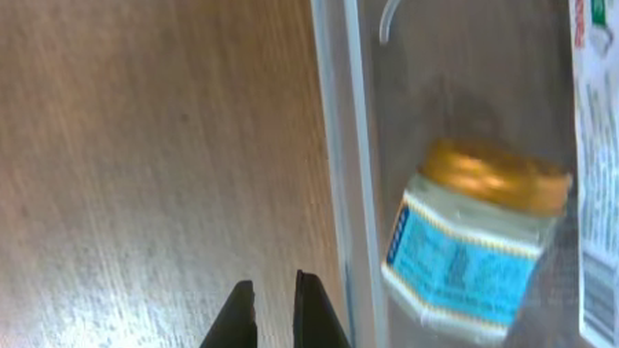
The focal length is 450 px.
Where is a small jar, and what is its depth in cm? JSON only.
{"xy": [479, 213], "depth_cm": 12.5}
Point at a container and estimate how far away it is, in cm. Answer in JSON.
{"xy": [464, 74], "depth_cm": 15.3}
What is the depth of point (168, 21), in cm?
17.0
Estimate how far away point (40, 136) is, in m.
0.189
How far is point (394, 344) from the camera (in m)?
0.172
